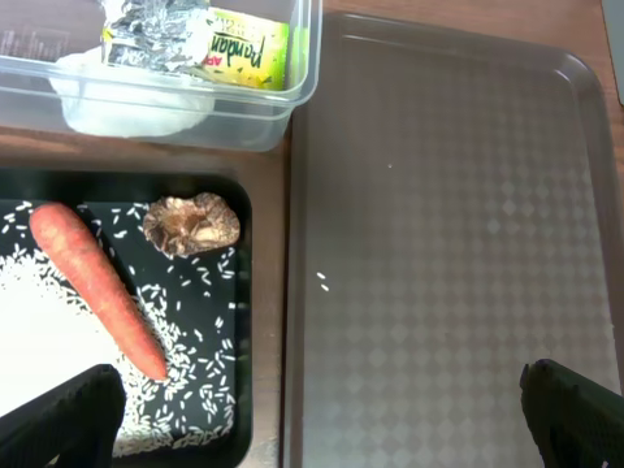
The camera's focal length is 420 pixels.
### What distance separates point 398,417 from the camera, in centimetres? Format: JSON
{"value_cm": 30.7}

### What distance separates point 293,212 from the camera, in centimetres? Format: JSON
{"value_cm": 32.4}

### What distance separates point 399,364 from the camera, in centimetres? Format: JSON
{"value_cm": 31.6}

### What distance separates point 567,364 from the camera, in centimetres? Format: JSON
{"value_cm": 34.1}

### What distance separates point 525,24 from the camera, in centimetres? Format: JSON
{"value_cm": 41.6}

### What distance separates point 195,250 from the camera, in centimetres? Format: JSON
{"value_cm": 29.2}

